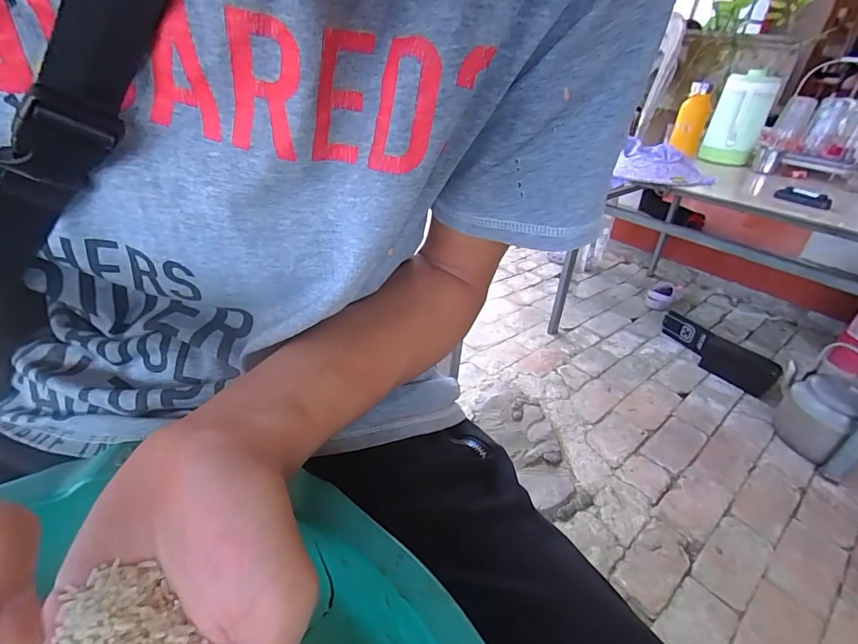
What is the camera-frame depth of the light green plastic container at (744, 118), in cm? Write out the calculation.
Opposite edges: (760, 69), (720, 165)
Physical size across the line of sight ≈ 35.3 cm
Apparent size = sqrt((760 - 720)^2 + (165 - 69)^2) = 104 px
Focal length ≈ 430 px
Depth = focal length * physical size / apparent size = 430 * 35.3 / 104 = 146.0 cm
